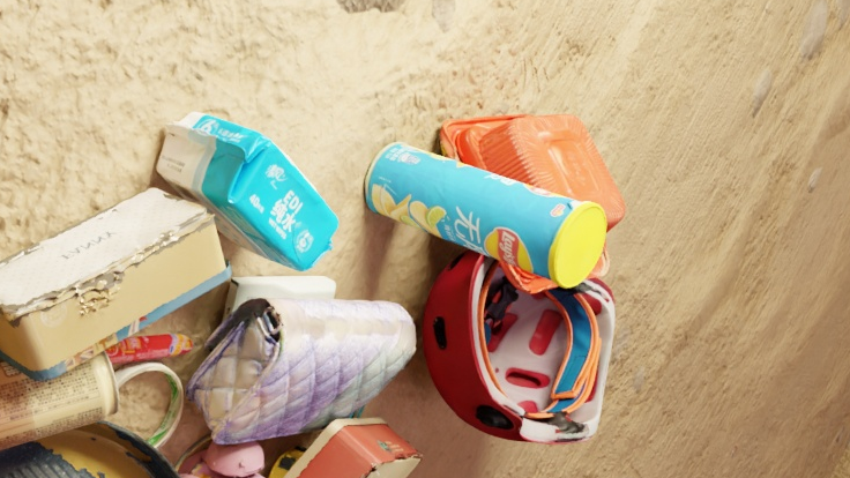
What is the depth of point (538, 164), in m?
0.969
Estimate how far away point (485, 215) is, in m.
0.875
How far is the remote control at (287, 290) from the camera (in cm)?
92.1
